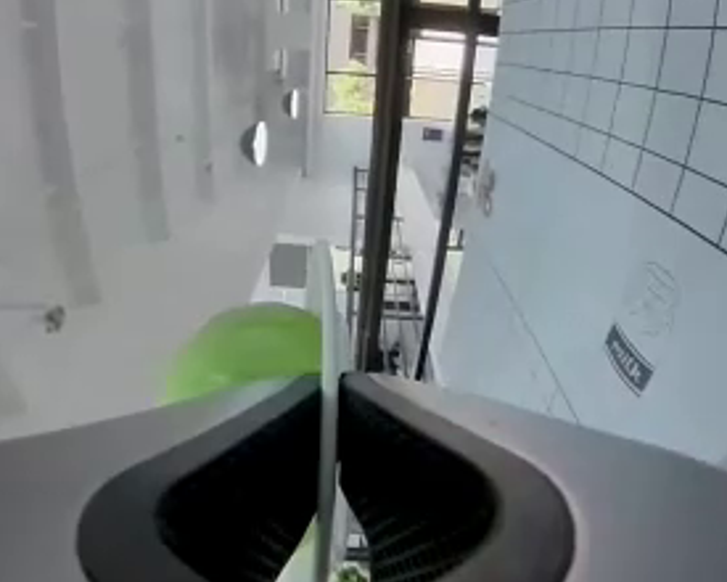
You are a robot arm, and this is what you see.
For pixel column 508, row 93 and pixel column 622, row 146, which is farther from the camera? pixel column 508, row 93
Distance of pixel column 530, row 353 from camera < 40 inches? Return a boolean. true
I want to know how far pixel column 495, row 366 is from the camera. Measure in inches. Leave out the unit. 32.5
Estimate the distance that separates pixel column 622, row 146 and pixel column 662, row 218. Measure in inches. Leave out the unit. 4.2
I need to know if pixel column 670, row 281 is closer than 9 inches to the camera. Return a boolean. false
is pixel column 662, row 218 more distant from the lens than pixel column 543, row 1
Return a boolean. false
